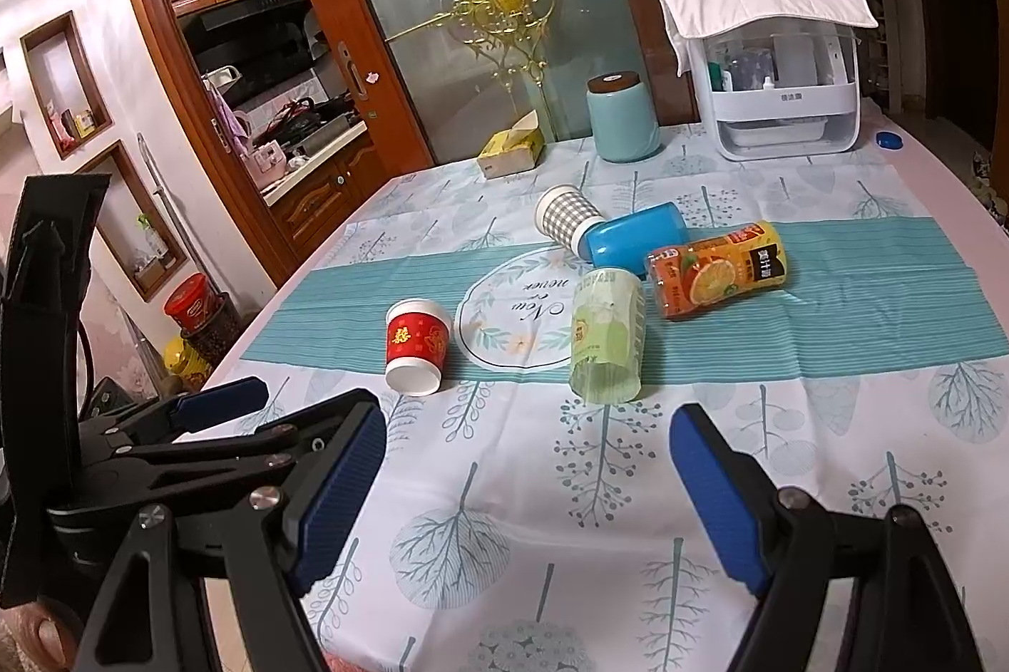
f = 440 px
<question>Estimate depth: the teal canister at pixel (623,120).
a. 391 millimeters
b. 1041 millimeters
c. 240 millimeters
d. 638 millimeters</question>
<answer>d</answer>
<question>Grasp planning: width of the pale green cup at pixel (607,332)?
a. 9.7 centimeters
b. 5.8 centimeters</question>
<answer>b</answer>
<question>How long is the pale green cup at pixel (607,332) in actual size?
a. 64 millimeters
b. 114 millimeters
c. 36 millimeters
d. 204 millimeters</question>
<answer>b</answer>
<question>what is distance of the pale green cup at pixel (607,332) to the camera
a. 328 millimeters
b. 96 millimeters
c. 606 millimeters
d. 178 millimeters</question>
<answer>a</answer>
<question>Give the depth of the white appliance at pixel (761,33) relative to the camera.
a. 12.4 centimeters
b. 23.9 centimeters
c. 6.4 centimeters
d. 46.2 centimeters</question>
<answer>d</answer>
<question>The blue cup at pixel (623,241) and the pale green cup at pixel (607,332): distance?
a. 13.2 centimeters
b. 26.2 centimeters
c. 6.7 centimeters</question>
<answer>a</answer>
